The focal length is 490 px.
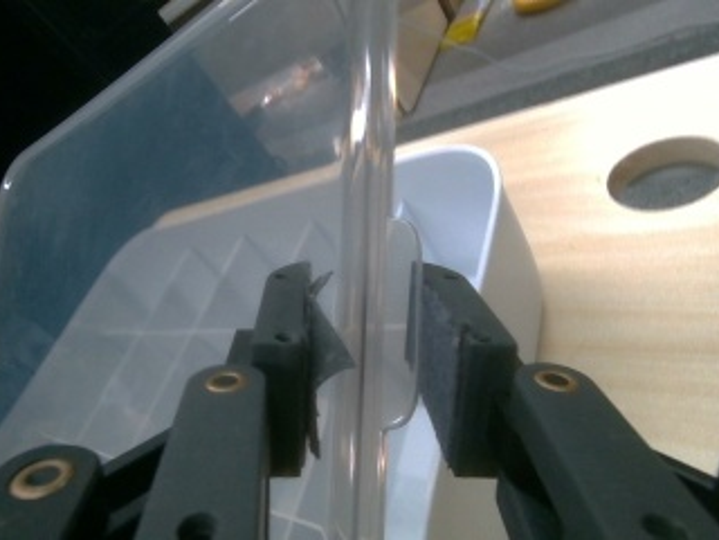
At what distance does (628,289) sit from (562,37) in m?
1.456

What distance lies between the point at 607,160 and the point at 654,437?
6.04 inches

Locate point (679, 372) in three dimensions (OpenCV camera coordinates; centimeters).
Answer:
(12.1, 3.9, 19.5)

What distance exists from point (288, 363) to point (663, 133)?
272 millimetres

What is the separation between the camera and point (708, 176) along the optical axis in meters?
0.257

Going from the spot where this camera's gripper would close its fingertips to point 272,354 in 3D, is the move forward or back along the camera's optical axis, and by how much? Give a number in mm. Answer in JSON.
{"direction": "back", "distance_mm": 39}

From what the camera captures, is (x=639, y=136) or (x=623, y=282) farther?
(x=639, y=136)

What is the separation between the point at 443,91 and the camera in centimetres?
161.4

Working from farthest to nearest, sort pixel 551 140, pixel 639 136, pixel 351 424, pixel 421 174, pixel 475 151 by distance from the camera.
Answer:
pixel 551 140 > pixel 639 136 > pixel 421 174 > pixel 475 151 > pixel 351 424

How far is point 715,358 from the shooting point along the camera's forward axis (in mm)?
192

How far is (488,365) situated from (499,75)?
1.582 metres

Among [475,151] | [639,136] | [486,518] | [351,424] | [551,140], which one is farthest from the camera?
[551,140]

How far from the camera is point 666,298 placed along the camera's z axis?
0.215 meters

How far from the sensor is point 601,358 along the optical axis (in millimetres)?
213

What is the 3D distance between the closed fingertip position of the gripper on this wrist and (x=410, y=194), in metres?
0.146

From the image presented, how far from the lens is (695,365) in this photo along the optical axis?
0.638 feet

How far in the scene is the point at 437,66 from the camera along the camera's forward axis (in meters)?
1.738

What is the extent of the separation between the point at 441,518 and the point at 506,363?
83 mm

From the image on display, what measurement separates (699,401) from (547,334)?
0.061 meters

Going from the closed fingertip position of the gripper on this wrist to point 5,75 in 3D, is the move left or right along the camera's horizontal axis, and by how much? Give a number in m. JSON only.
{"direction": "left", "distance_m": 0.924}

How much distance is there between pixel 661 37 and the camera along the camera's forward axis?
4.009ft

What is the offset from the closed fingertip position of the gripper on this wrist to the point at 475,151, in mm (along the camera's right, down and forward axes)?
(49, -56, 97)

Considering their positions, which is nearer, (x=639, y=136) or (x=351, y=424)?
(x=351, y=424)

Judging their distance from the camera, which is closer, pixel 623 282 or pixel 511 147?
pixel 623 282

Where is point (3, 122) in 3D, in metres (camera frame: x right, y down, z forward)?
(-0.944, -0.391, 1.206)

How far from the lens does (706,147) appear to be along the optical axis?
25.8cm

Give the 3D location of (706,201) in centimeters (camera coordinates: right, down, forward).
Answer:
(15.6, -3.1, 23.4)
